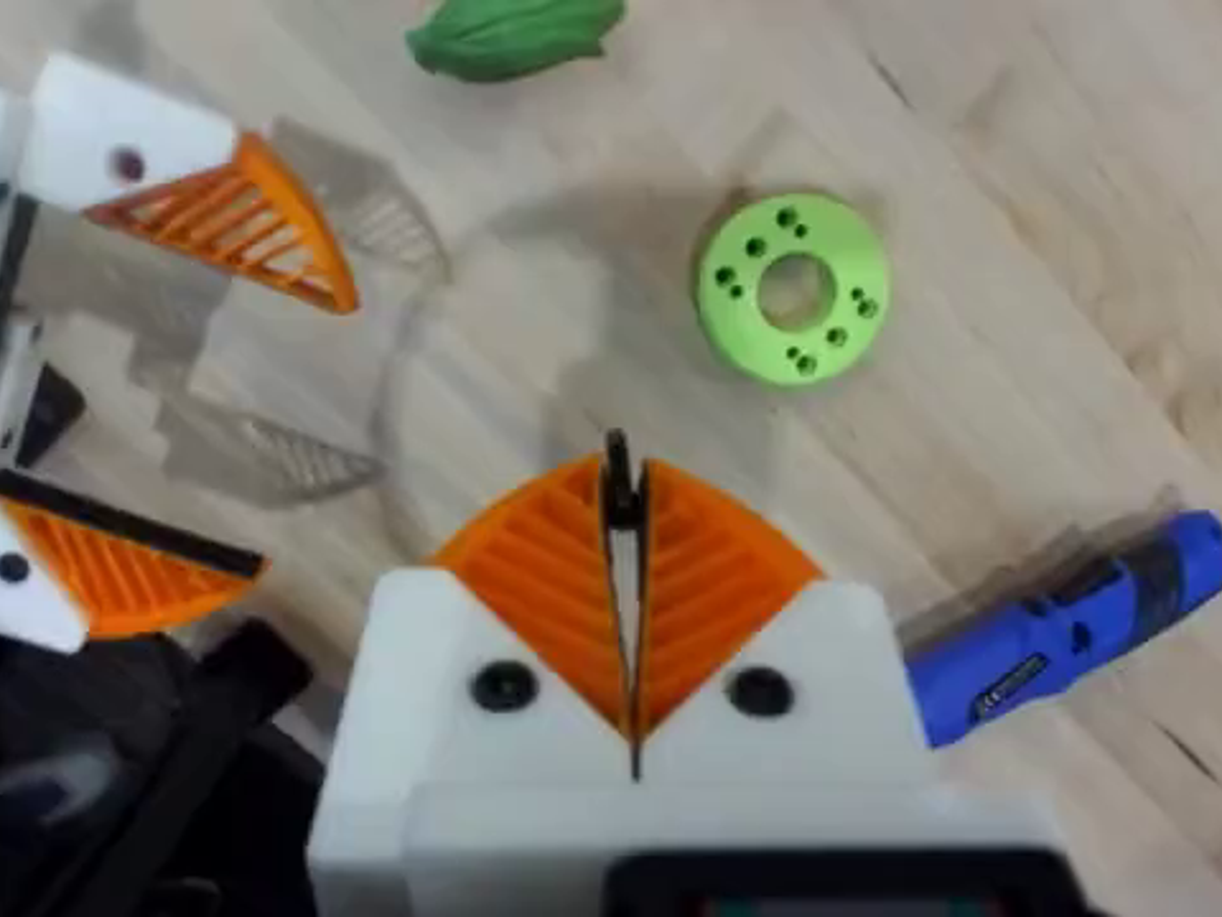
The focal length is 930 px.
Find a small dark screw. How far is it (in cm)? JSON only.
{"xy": [505, 683], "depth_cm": 14.0}
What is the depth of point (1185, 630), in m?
0.509
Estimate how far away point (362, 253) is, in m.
0.440
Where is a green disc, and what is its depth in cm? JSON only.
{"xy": [793, 225], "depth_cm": 42.7}
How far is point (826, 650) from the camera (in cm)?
14.7
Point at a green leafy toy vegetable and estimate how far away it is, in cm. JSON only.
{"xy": [487, 52], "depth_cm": 39.3}
